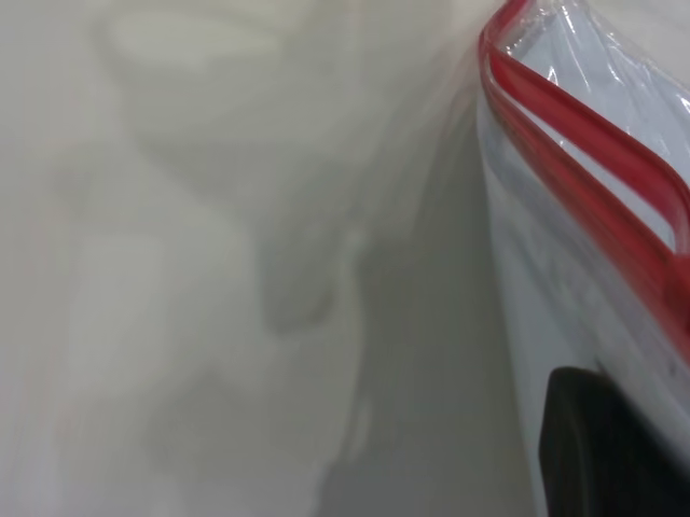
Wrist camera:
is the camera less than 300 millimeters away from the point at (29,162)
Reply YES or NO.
YES
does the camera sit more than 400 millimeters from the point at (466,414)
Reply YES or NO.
NO
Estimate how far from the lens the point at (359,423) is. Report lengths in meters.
around 0.208 meters
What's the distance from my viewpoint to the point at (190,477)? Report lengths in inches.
around 7.3 inches
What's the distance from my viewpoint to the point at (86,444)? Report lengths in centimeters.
around 18.1 centimeters
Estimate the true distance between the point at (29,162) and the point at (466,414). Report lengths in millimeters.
around 165 millimeters
